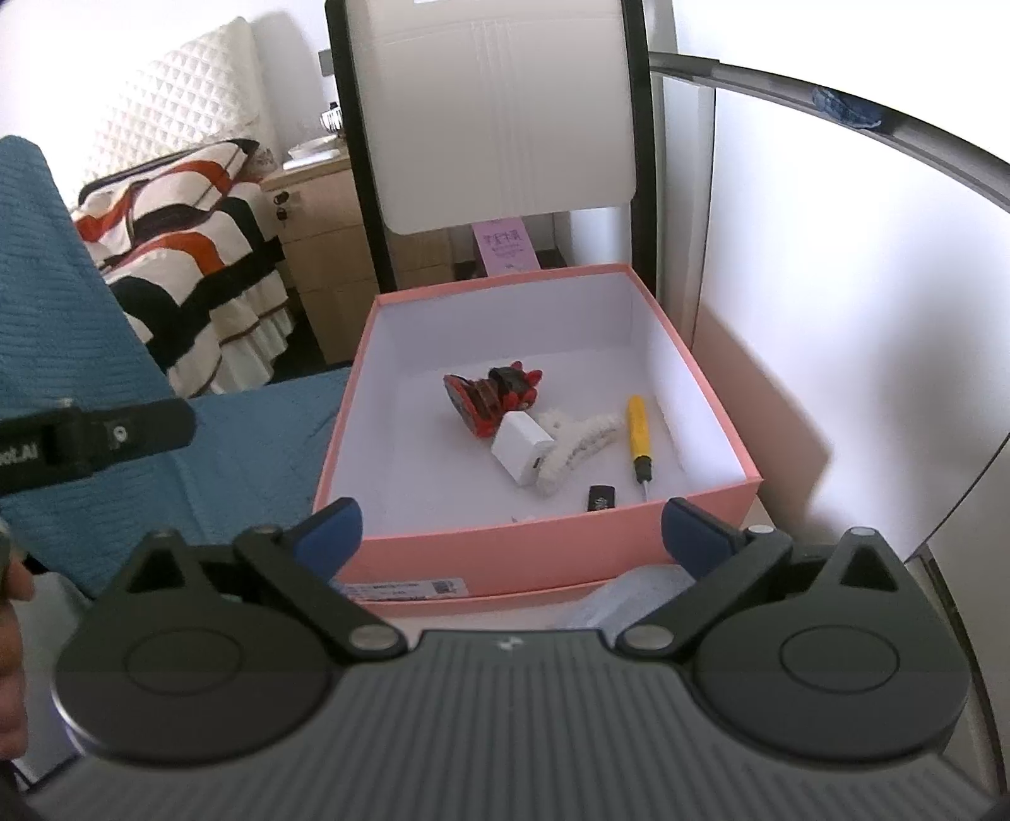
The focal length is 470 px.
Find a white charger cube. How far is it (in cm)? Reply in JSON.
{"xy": [521, 446], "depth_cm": 43.2}
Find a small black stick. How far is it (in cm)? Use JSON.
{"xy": [601, 497], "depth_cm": 41.8}
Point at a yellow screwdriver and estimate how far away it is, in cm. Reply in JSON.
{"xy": [637, 431], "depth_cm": 46.5}
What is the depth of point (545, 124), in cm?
45.4
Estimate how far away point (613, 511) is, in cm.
28.1
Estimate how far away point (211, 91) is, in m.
0.923
